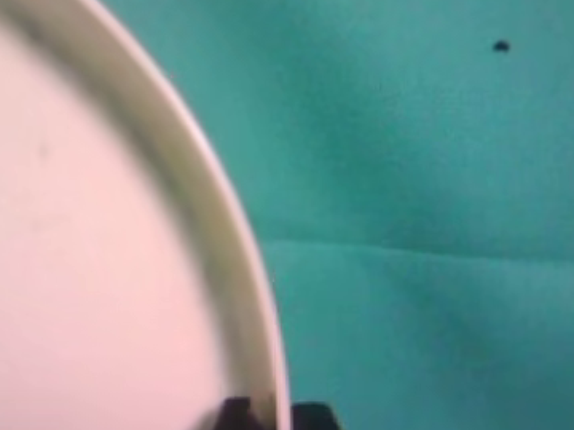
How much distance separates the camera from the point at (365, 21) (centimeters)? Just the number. 18.4
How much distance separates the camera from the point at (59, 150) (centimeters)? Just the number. 12.3
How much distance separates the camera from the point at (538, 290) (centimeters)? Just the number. 20.7
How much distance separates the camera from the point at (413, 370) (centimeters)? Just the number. 20.6
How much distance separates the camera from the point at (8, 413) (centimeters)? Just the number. 12.0
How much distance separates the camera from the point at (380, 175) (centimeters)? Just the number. 19.3
